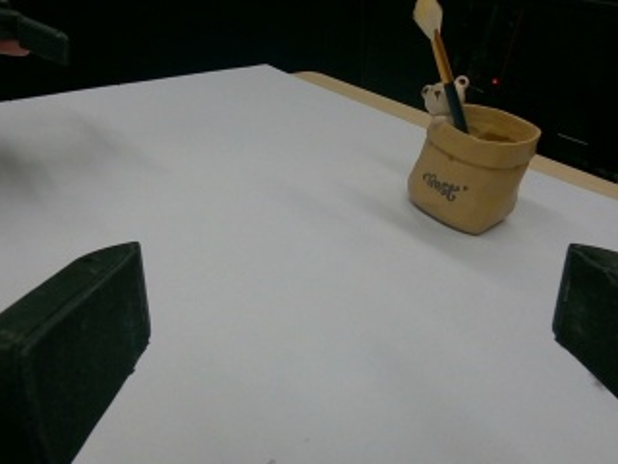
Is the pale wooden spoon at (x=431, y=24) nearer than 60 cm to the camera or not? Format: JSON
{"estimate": true}
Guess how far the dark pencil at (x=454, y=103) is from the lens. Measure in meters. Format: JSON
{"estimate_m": 0.291}
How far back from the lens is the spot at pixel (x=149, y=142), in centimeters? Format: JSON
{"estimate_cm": 42.6}
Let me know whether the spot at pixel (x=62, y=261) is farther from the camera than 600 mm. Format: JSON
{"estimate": false}
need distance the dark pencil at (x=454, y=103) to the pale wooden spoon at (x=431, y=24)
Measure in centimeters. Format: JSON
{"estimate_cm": 5.4}
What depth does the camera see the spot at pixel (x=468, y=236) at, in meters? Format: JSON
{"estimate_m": 0.321}
